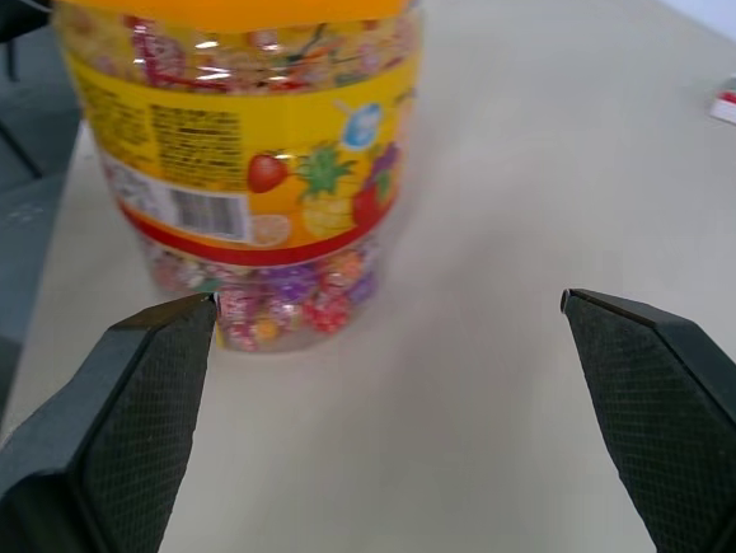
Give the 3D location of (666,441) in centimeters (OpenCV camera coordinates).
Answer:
(4.2, 2.3, 6.9)

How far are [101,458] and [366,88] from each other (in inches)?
5.45

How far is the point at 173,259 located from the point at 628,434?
188 millimetres

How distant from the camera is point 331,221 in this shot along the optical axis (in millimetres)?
199

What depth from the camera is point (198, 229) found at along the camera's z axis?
0.624 feet

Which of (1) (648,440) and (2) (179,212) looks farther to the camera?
(2) (179,212)

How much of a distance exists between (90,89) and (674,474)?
0.616 ft

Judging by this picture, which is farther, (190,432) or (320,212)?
(320,212)

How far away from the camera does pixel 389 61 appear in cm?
16.4

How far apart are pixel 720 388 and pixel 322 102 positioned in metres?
0.135

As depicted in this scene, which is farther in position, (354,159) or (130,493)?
(354,159)

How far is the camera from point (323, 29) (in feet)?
0.485

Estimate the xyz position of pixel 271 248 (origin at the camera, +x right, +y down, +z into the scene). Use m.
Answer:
(-0.038, -0.011, 0.198)

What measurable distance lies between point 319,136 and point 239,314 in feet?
0.347

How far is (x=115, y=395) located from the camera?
6.2 centimetres

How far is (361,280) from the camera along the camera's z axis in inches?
9.89

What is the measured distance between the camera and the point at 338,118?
16.7 centimetres

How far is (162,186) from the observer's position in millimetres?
179

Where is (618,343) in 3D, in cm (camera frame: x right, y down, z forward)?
(4.2, 1.1, 8.3)

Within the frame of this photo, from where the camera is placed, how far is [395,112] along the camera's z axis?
7.15 inches

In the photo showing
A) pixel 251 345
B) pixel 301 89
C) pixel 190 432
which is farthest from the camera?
pixel 251 345

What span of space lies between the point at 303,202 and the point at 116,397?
0.430 ft

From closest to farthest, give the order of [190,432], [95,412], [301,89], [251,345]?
[95,412], [190,432], [301,89], [251,345]
